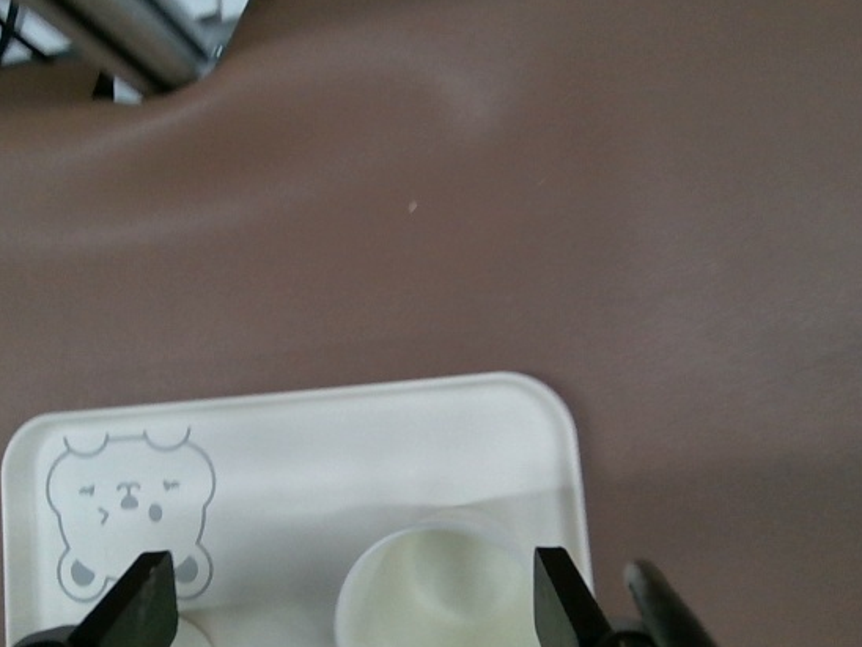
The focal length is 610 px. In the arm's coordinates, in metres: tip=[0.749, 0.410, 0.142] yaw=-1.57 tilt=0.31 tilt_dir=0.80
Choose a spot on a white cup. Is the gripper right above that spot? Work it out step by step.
White cup: at (433, 613)
Going straight down, the gripper lands at: (433, 484)
Error right in the image ≈ -0.002 m
Error up in the image ≈ -0.062 m
Image right, in the arm's axes = (cos(yaw), sin(yaw)) = (cos(-1.57), sin(-1.57)) = (0.001, -1.000)
Image up, in the arm's axes = (-sin(yaw), cos(yaw)) = (1.000, 0.001)
Move = error right · image right + error up · image up = -0.002 · (0.001, -1.000) + (-0.062) · (1.000, 0.001) = (-0.062, 0.002) m
Target = tip + move = (0.749, 0.410) + (-0.062, 0.002) = (0.687, 0.412) m
Distance to move = √((-0.062)² + 0.002²) = 0.062 m
Lined up (within 0.02 m)? 0.062 ≥ 0.02, so no
